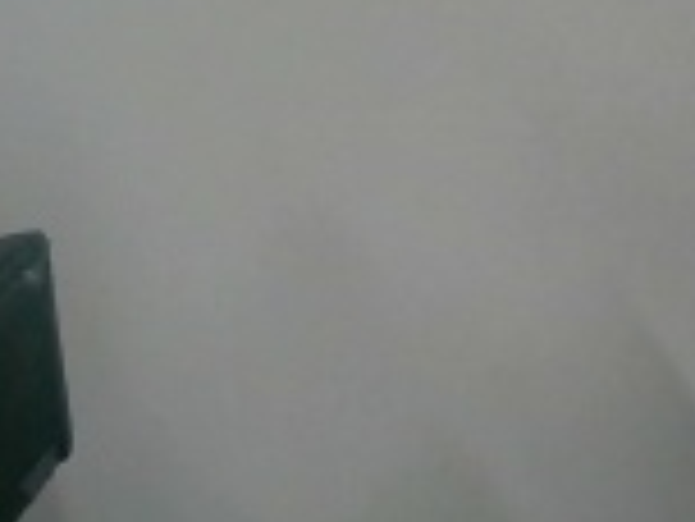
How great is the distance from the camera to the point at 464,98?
170 mm

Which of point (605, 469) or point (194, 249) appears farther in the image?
point (194, 249)

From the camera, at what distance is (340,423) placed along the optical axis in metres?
0.15

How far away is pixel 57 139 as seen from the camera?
17.2cm

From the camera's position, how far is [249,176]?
0.17 m

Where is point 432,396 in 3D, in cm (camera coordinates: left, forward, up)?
(-1.3, 14.7, -2.0)

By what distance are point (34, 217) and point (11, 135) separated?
0.02 m

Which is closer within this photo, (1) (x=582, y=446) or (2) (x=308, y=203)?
(1) (x=582, y=446)

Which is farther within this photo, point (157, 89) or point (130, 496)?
point (157, 89)

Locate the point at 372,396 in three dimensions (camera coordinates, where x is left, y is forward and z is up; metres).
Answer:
(-0.004, 0.147, -0.020)

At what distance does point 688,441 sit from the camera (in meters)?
0.14

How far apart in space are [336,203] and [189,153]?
27 millimetres

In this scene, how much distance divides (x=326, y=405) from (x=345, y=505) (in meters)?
0.01

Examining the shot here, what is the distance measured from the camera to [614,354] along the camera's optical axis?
0.15 meters

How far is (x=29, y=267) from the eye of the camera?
86 millimetres

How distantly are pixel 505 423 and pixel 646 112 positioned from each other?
0.06 m

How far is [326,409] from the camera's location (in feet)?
0.48

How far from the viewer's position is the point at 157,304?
0.515 feet

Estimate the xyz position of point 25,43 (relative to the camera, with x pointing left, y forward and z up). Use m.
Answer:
(0.057, 0.182, 0.039)

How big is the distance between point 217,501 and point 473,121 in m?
0.07
